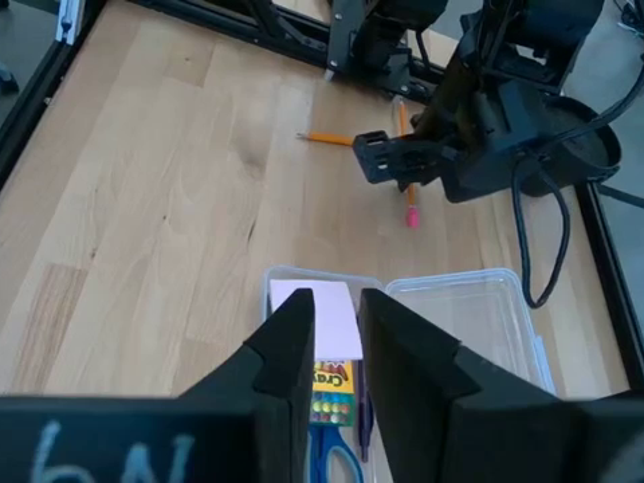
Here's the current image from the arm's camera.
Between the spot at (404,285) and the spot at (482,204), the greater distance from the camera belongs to the spot at (482,204).
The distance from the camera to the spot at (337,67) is 23.2 inches.
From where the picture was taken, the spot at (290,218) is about 18.9 inches away.
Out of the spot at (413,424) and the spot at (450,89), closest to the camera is the spot at (413,424).
